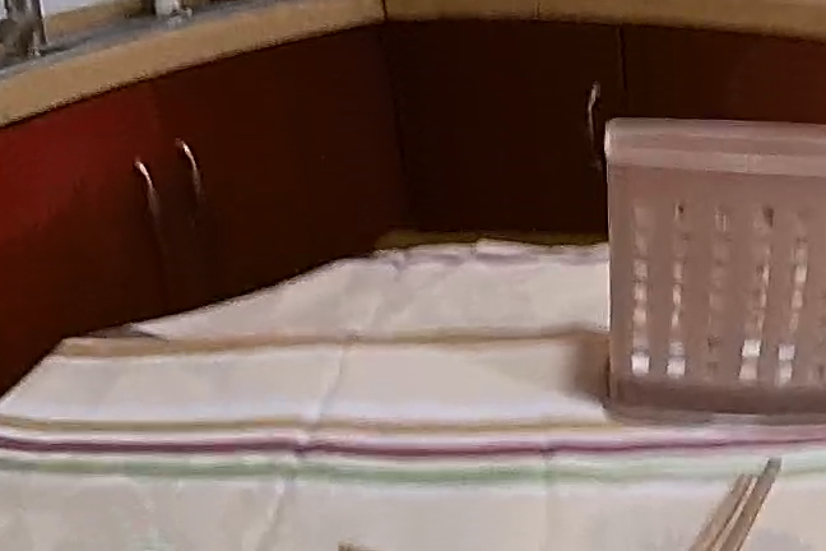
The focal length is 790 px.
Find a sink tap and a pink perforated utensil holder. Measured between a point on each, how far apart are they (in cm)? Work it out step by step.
Sink tap: at (21, 28), depth ≈ 90.9 cm
Pink perforated utensil holder: at (785, 264), depth ≈ 35.9 cm
Offset across the image ≈ 95.3 cm
Depth offset = 90.9 − 35.9 = 55.0 cm
Total distance = √(offset across the image² + depth offset²) = √(95.3² + 55.0²) = 110.0 cm
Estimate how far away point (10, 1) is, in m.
0.877
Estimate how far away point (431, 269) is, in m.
0.626
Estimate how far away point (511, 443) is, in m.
0.406
